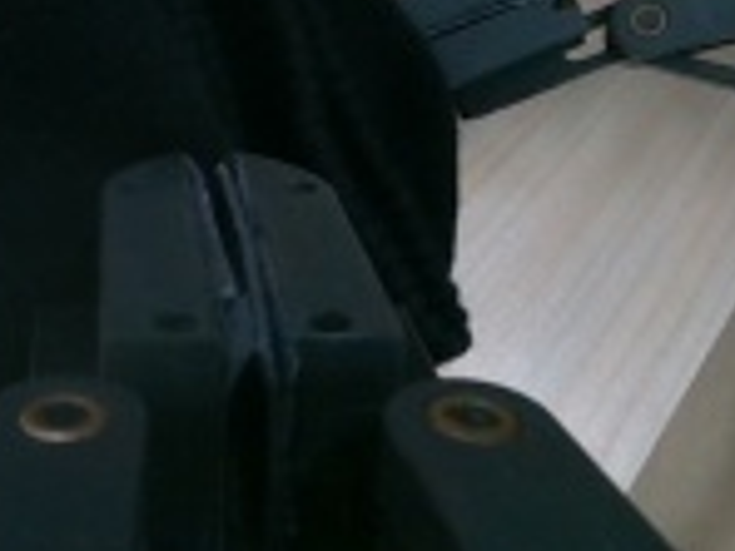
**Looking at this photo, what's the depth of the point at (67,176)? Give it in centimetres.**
About 11.3 cm

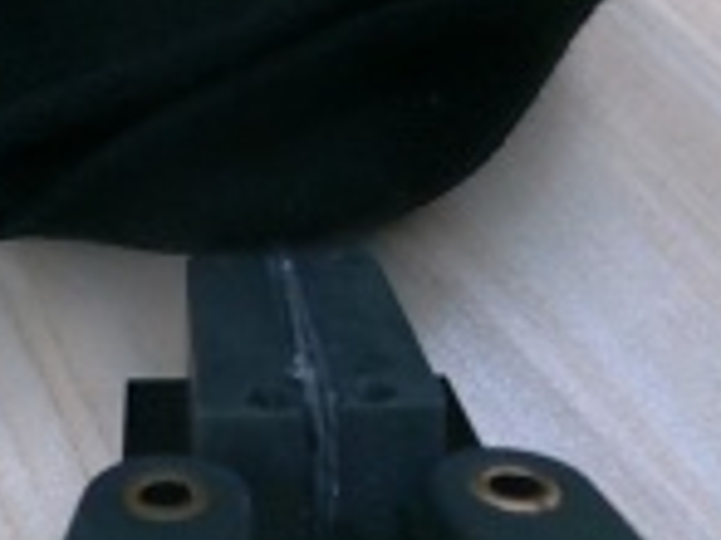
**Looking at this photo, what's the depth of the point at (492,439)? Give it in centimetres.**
About 11.4 cm

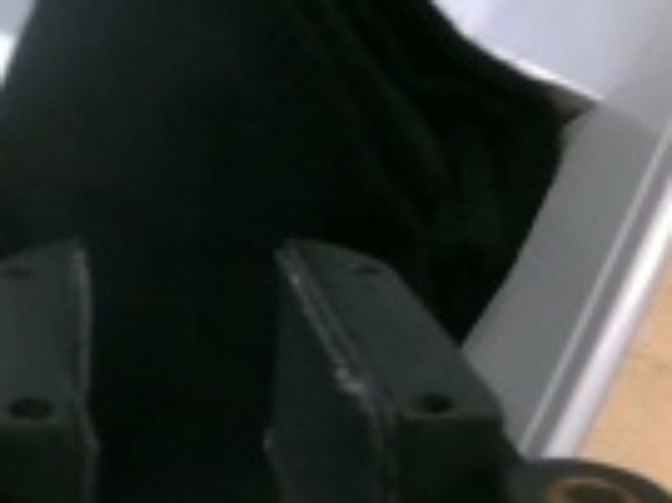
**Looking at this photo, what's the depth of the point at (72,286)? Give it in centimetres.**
About 9.0 cm

